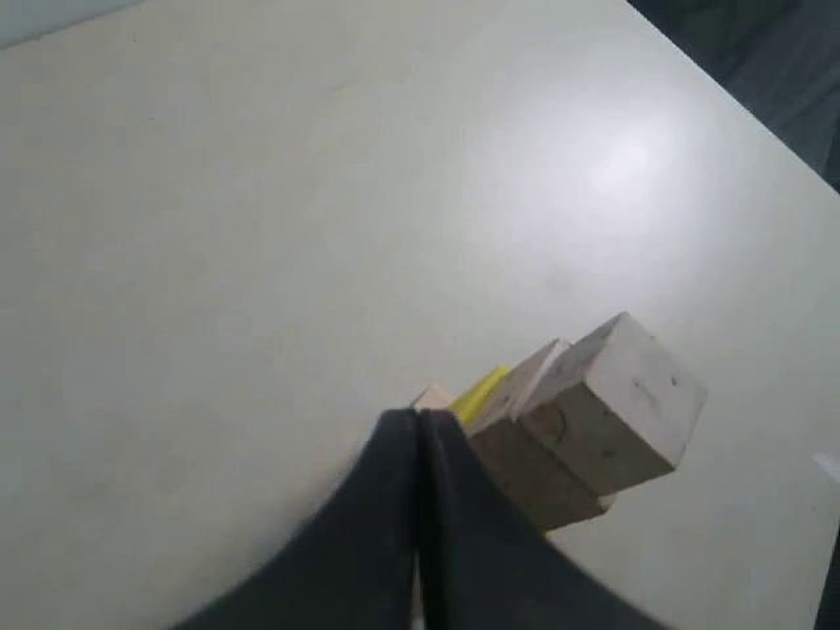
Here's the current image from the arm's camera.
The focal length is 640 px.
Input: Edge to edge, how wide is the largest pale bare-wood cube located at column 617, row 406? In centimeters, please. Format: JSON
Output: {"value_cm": 5.6}
